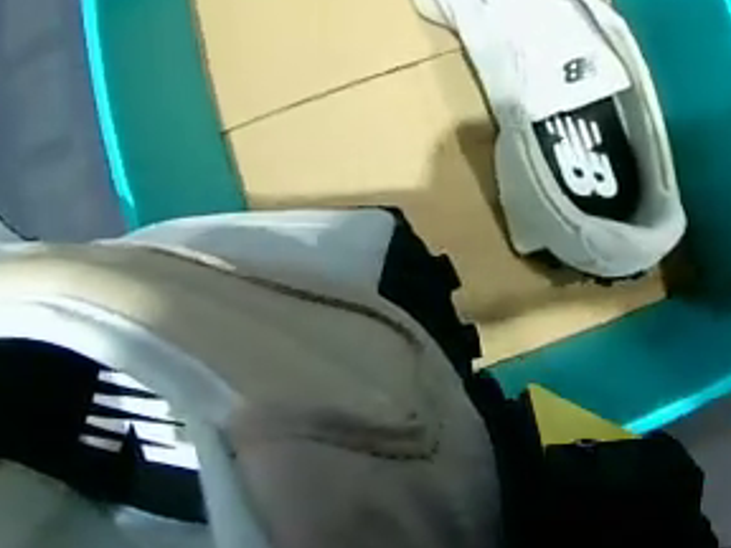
<question>Estimate the distance from the camera to point (79, 140). In centimetres, please. Tell me briefly.</question>
<answer>Estimated at 38.1 cm.</answer>
<question>I'm checking: point (41, 158) further than 51 cm from the camera? Return a boolean.</question>
<answer>False</answer>
<question>I need to know if point (57, 168) is closer than 20 cm to the camera. Return a boolean.</question>
<answer>False</answer>
<question>Depth reading at point (62, 181), in centimetres? Tell me briefly.</question>
<answer>About 39.0 cm from the camera.</answer>
<question>So how far away from us is point (706, 450) in this picture, in centimetres? Answer in a sentence.</question>
<answer>That's 35.7 cm.</answer>
<question>What's the range from the camera to point (595, 326), in centimetres? Tell me briefly.</question>
<answer>Approximately 34.4 cm.</answer>
<question>Is point (54, 206) less than 73 cm out from the lens? Return a boolean.</question>
<answer>True</answer>
